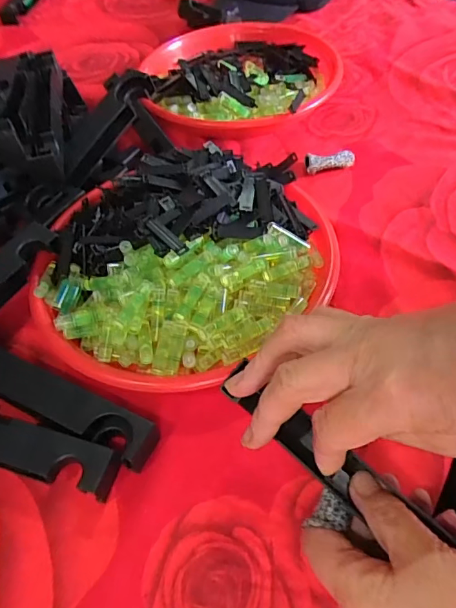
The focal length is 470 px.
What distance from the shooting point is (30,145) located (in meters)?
0.440

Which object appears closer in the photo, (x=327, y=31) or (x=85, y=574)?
(x=85, y=574)

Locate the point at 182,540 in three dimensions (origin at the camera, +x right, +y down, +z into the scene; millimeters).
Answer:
(-28, 147, 294)

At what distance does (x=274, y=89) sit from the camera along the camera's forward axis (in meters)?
0.550

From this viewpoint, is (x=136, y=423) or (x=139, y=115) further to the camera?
(x=139, y=115)

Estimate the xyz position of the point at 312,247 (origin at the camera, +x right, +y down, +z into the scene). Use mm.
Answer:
(71, -48, 400)

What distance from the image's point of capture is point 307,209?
420 millimetres

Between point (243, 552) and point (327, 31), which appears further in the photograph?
point (327, 31)

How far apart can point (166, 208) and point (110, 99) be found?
0.610 ft

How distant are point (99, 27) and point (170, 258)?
1.885 ft

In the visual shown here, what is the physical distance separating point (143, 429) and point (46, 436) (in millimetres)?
66

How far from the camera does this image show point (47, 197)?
1.511ft

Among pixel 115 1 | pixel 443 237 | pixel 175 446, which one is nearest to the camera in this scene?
pixel 175 446

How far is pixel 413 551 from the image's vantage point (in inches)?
8.38

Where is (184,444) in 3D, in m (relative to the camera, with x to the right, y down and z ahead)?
(-0.030, 0.098, 0.330)

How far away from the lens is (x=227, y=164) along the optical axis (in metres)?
0.419

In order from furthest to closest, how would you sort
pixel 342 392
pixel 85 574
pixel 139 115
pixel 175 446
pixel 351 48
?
pixel 351 48
pixel 139 115
pixel 175 446
pixel 85 574
pixel 342 392

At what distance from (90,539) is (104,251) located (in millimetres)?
202

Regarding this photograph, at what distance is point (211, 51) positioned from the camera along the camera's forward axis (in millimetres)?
655

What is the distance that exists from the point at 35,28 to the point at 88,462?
739mm

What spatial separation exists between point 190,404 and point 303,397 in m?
0.130

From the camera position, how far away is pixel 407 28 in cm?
68.9

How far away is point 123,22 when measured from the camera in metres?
0.741
